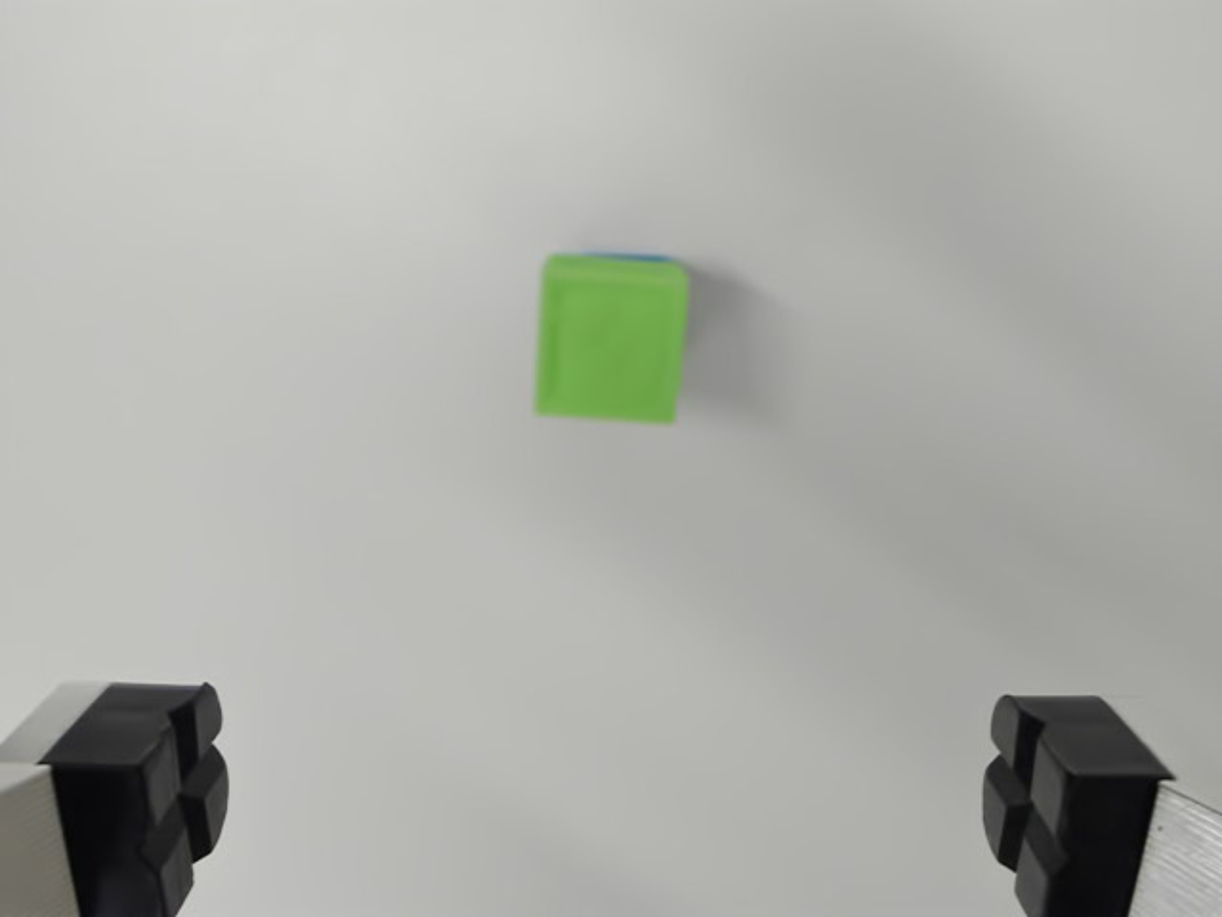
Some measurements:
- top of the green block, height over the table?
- approx. 4 inches
